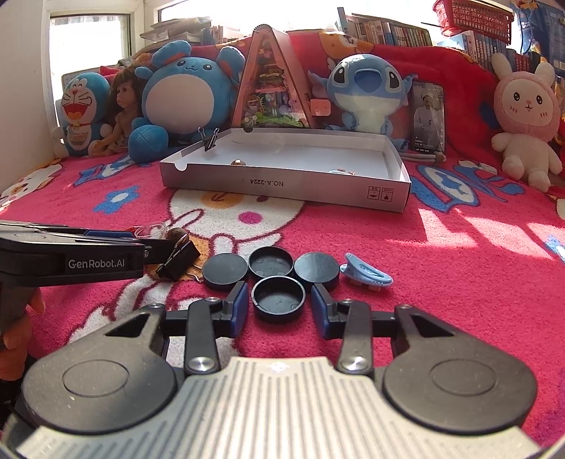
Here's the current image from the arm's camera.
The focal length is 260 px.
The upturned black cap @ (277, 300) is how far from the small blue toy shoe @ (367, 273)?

64 millimetres

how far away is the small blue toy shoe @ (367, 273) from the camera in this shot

173 millimetres

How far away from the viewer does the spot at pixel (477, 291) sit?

155 millimetres

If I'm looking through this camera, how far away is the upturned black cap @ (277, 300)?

166 millimetres

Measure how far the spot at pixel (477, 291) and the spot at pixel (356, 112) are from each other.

380 millimetres

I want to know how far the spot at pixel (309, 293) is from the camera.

174 millimetres

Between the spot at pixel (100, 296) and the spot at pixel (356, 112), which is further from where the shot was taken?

the spot at pixel (356, 112)

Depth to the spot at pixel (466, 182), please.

324 millimetres

